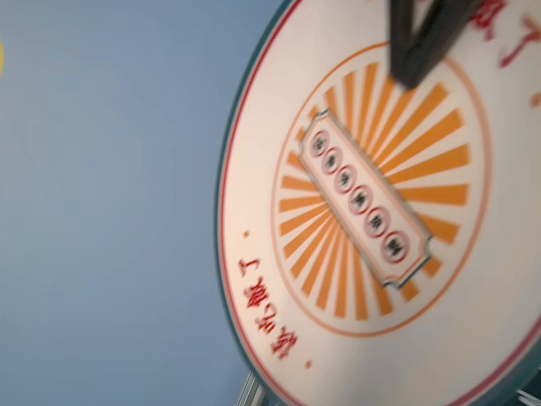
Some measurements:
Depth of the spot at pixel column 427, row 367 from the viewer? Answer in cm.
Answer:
10.1 cm
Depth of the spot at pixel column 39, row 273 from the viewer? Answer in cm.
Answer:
41.5 cm
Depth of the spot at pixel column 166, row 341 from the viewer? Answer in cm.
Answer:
47.1 cm
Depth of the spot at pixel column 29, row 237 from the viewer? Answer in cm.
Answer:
41.1 cm
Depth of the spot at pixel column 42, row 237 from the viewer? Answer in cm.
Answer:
41.6 cm
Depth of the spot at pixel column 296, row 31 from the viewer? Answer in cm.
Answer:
17.5 cm
